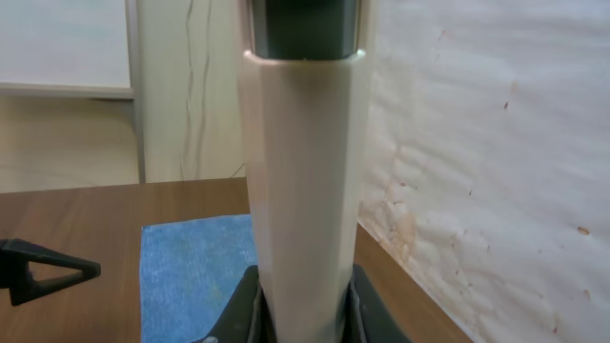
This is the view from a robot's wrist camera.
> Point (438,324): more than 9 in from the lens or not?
Yes.
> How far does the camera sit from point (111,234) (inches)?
Approximately 24.4 in.
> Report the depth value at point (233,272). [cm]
Approximately 57.7 cm.
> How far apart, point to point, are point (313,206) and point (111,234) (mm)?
Approximately 688 mm.
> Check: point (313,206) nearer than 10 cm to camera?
Yes.
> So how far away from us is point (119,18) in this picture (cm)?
Approximately 112.8 cm.
